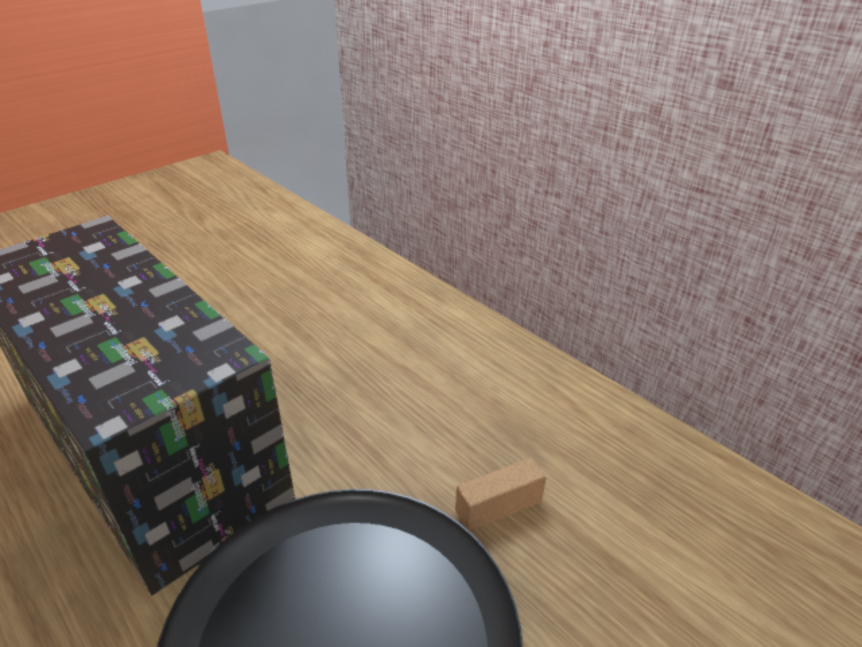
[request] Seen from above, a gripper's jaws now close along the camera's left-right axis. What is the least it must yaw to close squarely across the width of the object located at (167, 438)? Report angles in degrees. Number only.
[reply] 44
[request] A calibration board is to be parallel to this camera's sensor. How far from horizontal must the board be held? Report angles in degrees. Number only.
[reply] 53
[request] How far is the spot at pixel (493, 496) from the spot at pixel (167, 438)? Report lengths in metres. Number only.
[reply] 0.201
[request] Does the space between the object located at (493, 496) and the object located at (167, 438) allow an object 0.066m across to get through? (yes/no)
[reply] Yes
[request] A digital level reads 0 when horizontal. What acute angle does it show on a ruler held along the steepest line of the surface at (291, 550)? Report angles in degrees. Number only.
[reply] 0
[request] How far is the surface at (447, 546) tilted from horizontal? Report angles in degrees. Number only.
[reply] 22
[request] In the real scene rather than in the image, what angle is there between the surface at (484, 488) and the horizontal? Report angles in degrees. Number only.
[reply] 0
